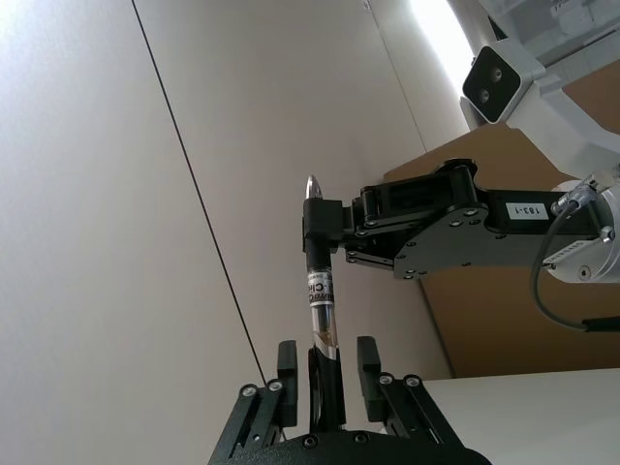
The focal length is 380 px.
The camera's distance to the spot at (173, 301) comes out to 515 millimeters.
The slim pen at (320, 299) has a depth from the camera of 176 millimeters.
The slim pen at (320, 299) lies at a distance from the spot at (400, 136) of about 1114 millimeters.
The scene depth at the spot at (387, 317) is 872 millimeters.
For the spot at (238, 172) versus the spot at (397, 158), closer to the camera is the spot at (238, 172).
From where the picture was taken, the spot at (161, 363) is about 475 millimeters away.
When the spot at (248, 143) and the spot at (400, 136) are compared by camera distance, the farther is the spot at (400, 136).
